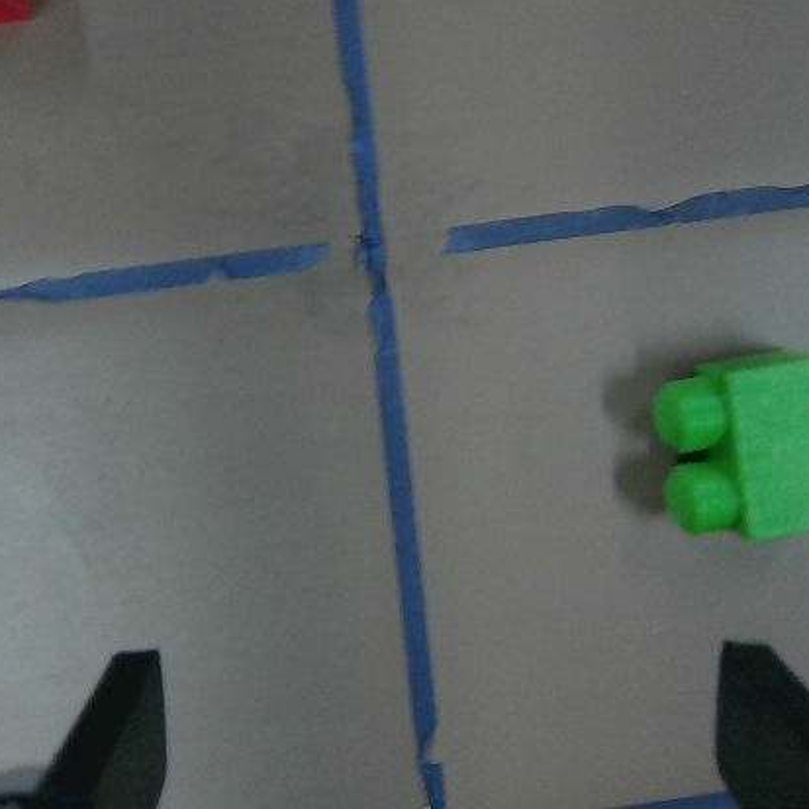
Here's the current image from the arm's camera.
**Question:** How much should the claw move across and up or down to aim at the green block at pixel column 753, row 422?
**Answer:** 12.4cm to the right, then 1.0cm up

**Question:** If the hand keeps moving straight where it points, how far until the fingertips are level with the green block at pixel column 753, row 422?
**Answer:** 16.6cm

